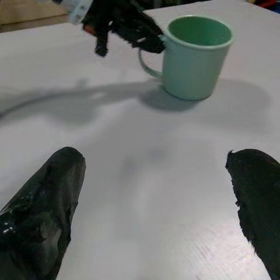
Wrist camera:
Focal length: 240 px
How far is the mug @ column 194, row 58 to the surface at column 59, row 258? Answer: 26.1 cm
Estimate how far the surface at column 65, row 112 lies from the surface at column 133, row 171 in the physical scene. Answer: 13.1 cm
What's the distance to the mug @ column 194, row 58 from the camera position? Answer: 27.8 cm
I want to know how far the surface at column 217, row 29 is from the camera. Answer: 31.0 cm
What depth does the camera see the surface at column 59, row 258 at? Answer: 7.3 cm
how much behind the surface at column 204, row 269 is the surface at column 65, row 112 Answer: 12.3 cm
What distance is the surface at column 133, row 171 from the camera at? Answer: 24.7 cm
